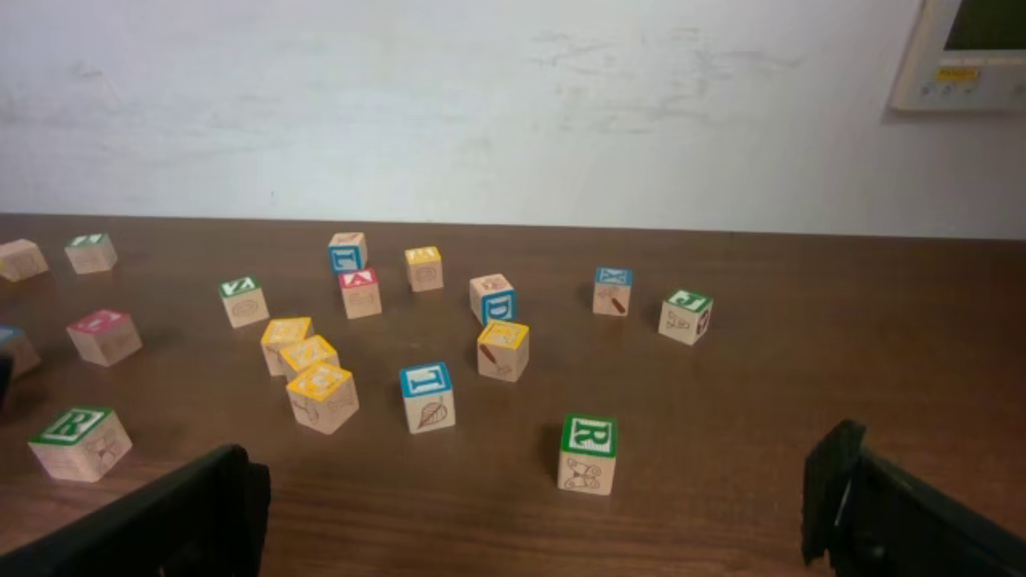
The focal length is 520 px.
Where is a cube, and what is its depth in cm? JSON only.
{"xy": [425, 382], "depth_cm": 33.3}
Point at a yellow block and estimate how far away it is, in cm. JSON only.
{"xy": [504, 334], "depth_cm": 38.0}
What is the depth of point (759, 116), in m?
0.572
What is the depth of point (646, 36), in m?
0.537
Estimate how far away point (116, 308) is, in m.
0.478
